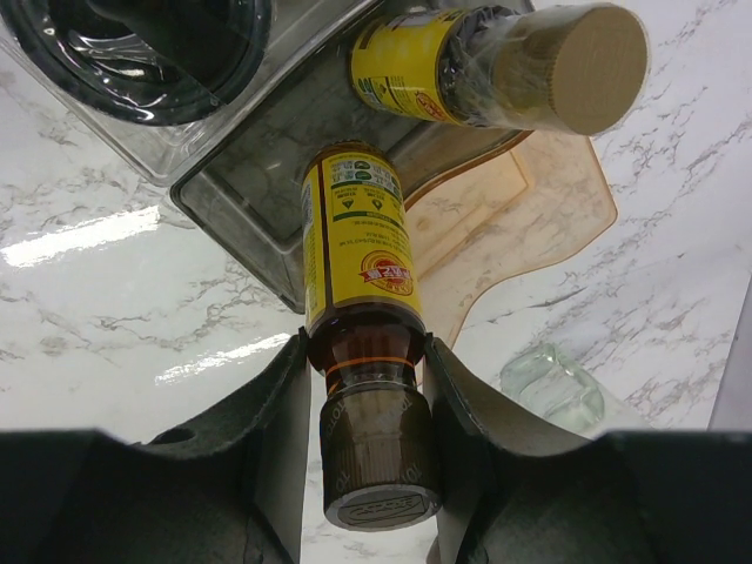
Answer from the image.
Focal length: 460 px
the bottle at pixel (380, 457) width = 0.034 m
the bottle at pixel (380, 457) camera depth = 0.103 m
